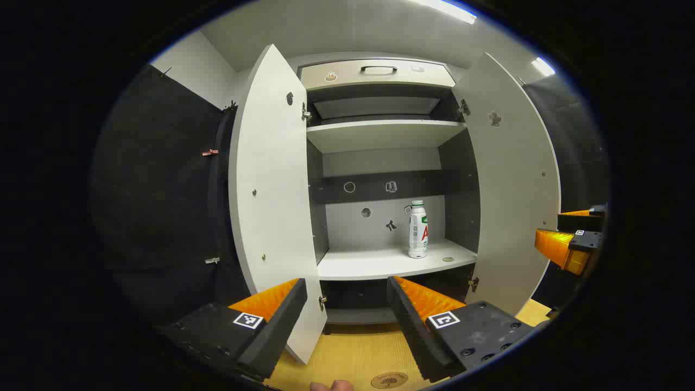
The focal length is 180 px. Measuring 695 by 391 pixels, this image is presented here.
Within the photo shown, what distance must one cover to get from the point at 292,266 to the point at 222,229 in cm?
81.0

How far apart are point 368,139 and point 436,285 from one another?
0.695 metres

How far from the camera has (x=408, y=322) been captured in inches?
2.90

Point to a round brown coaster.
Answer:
(389, 379)

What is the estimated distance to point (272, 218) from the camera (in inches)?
9.81

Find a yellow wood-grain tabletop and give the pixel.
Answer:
(353, 353)

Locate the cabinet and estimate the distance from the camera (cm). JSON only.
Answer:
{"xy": [380, 163], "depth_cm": 68.3}

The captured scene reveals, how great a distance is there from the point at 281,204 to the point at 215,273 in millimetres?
888

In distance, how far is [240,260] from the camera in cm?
17.0

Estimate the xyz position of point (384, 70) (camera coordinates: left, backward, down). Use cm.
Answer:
(-11.6, -39.6, -45.3)

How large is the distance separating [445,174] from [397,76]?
1.511 feet

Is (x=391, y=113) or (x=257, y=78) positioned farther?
(x=391, y=113)

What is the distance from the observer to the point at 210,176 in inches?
31.37

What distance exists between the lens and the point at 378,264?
19.11 inches

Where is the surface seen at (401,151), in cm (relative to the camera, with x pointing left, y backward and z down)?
(-22.7, -67.8, -21.7)

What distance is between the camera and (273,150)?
26.4cm

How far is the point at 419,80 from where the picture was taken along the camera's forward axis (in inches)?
15.18

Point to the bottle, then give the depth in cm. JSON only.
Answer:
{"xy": [418, 229], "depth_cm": 49.3}

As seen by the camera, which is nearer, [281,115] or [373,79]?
[281,115]

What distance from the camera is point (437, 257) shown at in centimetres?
46.8

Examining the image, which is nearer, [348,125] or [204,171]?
[348,125]
